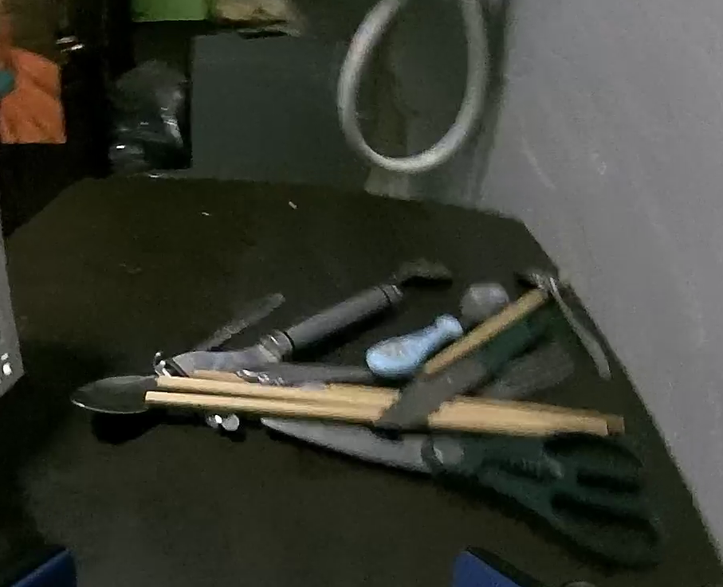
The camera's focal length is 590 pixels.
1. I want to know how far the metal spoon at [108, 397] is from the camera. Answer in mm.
About 281mm.
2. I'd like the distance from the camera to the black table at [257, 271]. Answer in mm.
About 449mm.
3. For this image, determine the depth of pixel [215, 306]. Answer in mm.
About 394mm.
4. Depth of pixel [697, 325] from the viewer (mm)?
About 317mm.
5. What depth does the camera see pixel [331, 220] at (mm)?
About 562mm.
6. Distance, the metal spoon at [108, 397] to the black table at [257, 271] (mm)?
About 188mm.
